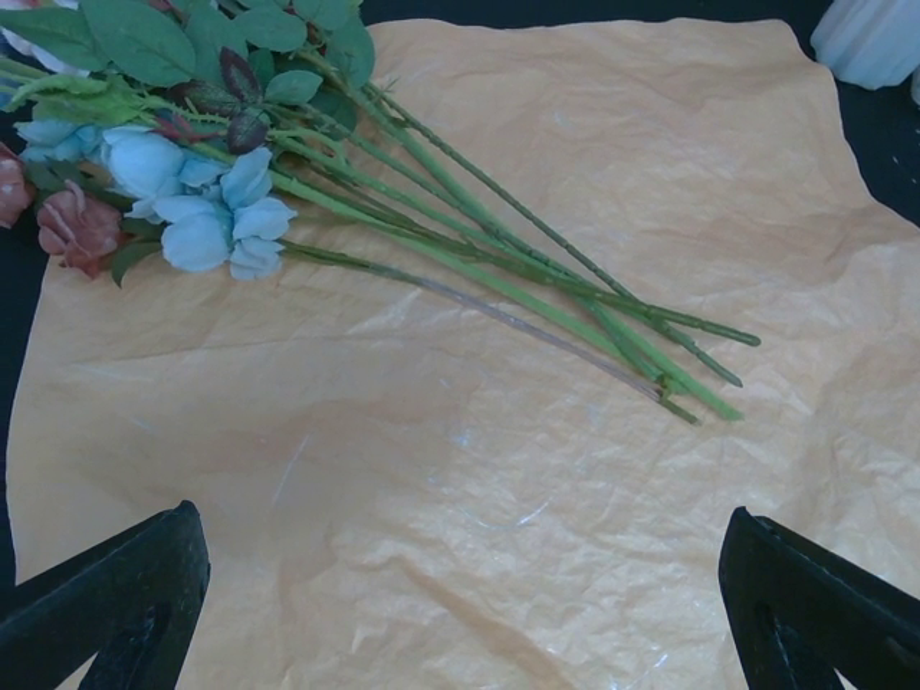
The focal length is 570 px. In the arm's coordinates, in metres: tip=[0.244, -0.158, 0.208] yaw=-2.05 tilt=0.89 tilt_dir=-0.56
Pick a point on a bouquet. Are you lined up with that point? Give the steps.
Bouquet: at (180, 121)
Spot straight below the gripper: (430, 589)
Error right in the image ≈ -0.144 m
Error up in the image ≈ 0.229 m
Image right, in the arm's axes = (cos(yaw), sin(yaw)) = (cos(-2.05), sin(-2.05)) = (-0.461, -0.887)
Image up, in the arm's axes = (-sin(yaw), cos(yaw)) = (0.887, -0.461)
Move = error right × image right + error up × image up = -0.144 × (-0.461, -0.887) + 0.229 × (0.887, -0.461) = (0.270, 0.022) m
Target = tip + move = (0.244, -0.158) + (0.270, 0.022) = (0.514, -0.136) m
Length of the move = √(0.270² + 0.022²) = 0.271 m
Lined up (within 0.02 m)? 0.271 ≥ 0.02, so no
